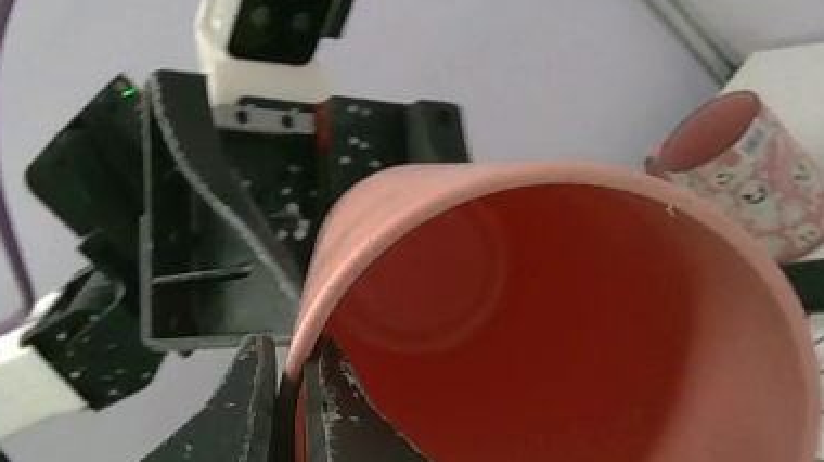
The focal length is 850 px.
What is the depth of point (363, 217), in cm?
14.9
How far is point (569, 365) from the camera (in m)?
0.19
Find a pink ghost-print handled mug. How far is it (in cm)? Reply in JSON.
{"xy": [734, 155], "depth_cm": 63.0}
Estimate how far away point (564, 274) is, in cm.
18.8
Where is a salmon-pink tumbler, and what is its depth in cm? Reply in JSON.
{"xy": [573, 335], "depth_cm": 18.7}
